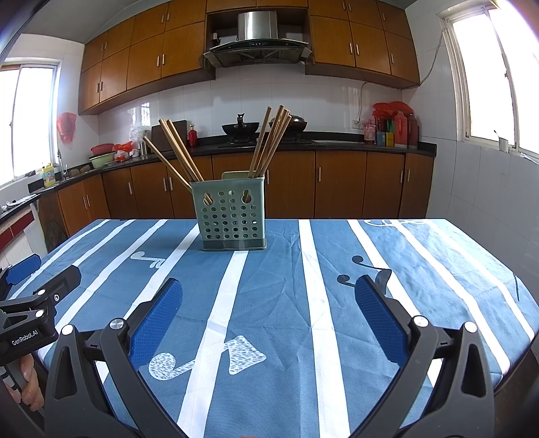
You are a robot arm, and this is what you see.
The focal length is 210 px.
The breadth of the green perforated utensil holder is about 123 mm.
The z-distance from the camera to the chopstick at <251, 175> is 336 mm.
